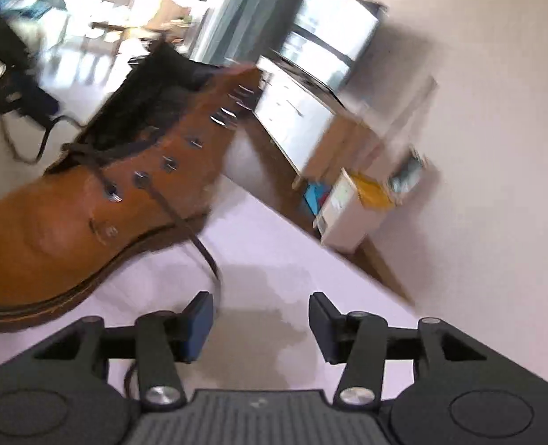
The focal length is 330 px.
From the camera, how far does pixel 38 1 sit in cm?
208.0

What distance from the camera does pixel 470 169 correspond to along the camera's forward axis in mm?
1479

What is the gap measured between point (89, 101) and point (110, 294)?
0.40m

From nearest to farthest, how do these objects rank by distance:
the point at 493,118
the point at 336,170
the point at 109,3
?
the point at 493,118
the point at 336,170
the point at 109,3

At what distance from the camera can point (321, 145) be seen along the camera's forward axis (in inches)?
81.49

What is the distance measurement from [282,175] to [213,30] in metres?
2.31

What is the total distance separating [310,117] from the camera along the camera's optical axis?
2.14 meters

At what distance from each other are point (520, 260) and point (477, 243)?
0.26 m

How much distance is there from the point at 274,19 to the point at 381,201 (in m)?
2.55

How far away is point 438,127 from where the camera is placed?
166.8cm

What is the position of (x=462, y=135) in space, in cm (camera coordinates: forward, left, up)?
(152.6, -102.1, 46.9)

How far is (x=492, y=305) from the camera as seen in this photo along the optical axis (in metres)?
1.28

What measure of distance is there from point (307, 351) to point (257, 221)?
19.3cm

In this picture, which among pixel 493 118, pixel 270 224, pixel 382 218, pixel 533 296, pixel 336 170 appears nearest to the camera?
pixel 270 224

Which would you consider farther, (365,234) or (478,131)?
(365,234)

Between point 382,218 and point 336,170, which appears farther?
point 336,170

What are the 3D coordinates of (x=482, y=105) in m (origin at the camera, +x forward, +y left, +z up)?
(1.417, -1.113, 0.616)

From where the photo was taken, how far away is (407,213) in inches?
71.15

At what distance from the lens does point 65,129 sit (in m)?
0.38

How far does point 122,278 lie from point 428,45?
219.1 centimetres

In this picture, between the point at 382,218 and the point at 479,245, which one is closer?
the point at 479,245

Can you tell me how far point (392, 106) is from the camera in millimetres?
1965

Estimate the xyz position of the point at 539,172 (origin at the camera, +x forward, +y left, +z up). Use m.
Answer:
(1.143, -1.226, 0.229)
